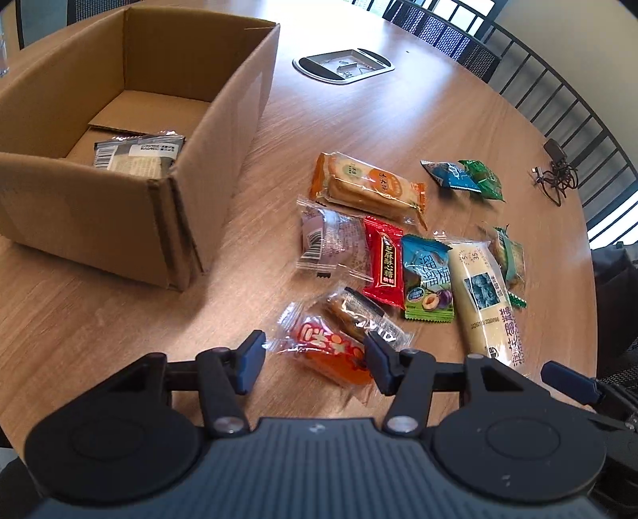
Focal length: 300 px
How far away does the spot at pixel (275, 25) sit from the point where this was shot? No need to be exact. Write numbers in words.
eighteen centimetres
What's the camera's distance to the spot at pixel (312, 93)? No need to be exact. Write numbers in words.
thirty-two centimetres
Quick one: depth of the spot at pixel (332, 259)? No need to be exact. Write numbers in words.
nineteen centimetres
